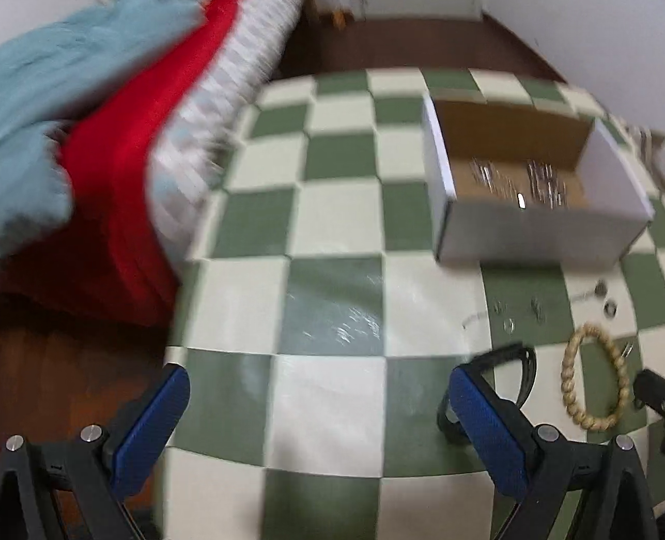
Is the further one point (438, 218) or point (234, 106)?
point (234, 106)

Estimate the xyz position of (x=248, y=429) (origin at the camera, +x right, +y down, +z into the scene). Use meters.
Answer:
(-0.056, 0.108, 0.191)

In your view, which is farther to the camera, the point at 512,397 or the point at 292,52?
the point at 292,52

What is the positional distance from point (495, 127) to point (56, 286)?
74.9 cm

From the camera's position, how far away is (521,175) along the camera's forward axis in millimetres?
263

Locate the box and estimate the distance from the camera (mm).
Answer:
(531, 180), 257 mm

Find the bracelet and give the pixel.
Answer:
[594,382]

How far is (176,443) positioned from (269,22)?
920 millimetres

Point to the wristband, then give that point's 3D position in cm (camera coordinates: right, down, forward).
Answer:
(512, 372), at (12.4, 6.9, 18.4)

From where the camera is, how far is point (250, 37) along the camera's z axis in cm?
56.4

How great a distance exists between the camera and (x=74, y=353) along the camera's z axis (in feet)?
2.39

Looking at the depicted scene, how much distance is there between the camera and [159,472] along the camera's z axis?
176 millimetres

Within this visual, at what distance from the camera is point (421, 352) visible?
0.20 m

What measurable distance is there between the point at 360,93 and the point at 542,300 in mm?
323

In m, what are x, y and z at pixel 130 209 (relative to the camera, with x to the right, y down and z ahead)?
(-0.242, -0.075, 0.322)

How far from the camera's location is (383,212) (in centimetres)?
26.4

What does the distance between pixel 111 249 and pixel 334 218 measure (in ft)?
1.08

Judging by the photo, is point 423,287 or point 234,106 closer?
point 423,287

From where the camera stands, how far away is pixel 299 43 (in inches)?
61.58

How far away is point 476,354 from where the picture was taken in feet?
0.64
